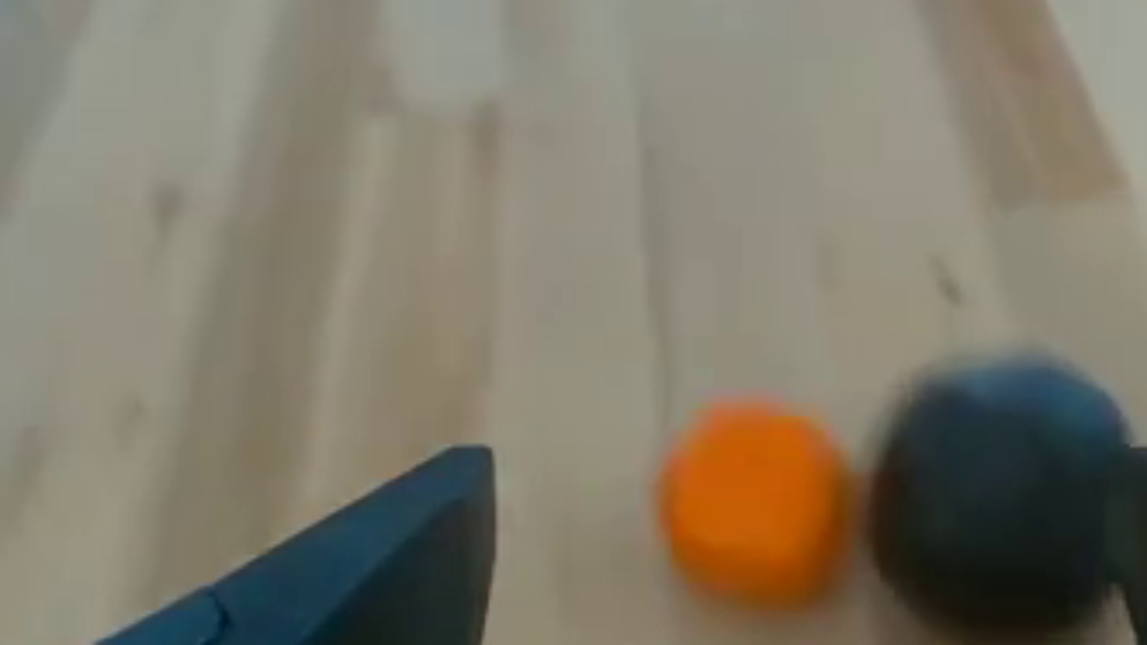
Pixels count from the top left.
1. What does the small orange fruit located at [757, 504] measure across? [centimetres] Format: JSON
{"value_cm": 4.0}
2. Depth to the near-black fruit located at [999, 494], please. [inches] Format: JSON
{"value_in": 8.1}
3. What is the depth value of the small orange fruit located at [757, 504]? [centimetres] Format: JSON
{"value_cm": 22.8}
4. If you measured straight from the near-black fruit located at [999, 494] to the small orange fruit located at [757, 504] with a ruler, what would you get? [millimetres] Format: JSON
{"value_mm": 49}
